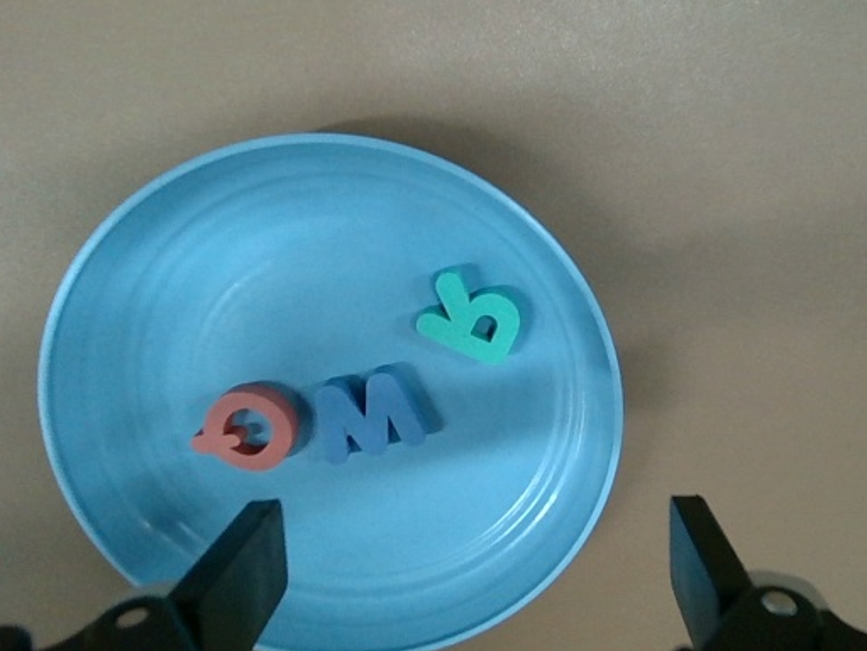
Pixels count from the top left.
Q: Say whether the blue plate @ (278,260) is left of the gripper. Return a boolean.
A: True
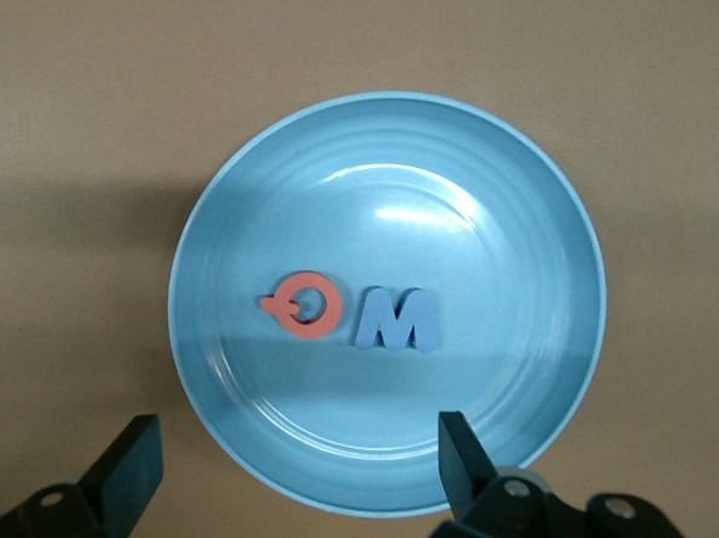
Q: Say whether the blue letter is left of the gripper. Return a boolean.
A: False
